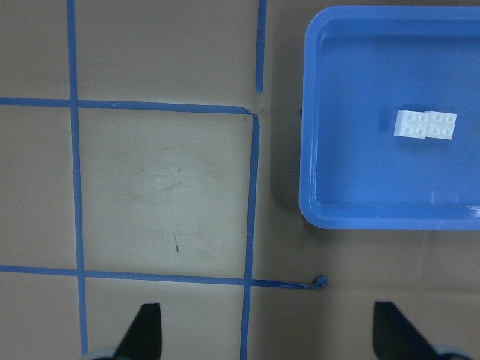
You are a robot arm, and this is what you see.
Query: How should I move, left or right, to get my gripper in line with the white block near (412, 123)?
Result: right
Query: how far in front of the tool tip is the blue tray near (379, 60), along the approach
Give it in millimetres. A rough figure will do.
Result: around 296 mm
Query: vertical distance from gripper axis to the blue tray (gripper frame)? Give it in millimetres. A rough figure will do.
Result: up 176 mm
Query: left or right of the gripper, the blue tray?
Result: right
